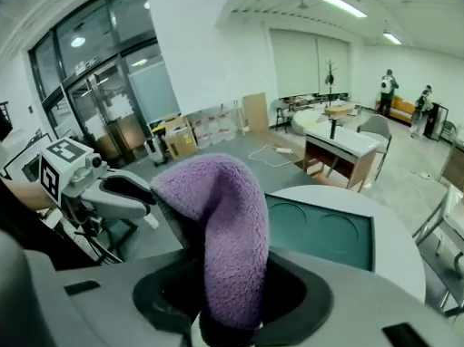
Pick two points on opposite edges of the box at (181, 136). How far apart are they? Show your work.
Physical size ≈ 51.9 cm
Opposite edges: (165, 142), (192, 133)
Size in the image = sqrt((192 - 165)^2 + (142 - 133)^2) = 28 px
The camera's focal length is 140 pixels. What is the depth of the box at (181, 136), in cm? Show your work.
Distance from the camera = focal length * physical size / size in the image = 140 * 51.9 / 28 = 259.5 cm
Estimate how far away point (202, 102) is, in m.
2.712
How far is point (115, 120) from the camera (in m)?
2.486
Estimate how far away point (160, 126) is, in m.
2.702
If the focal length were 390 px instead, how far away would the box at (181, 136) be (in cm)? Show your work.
Distance from the camera = focal length * physical size / size in the image = 390 * 51.9 / 28 = 722.9 cm
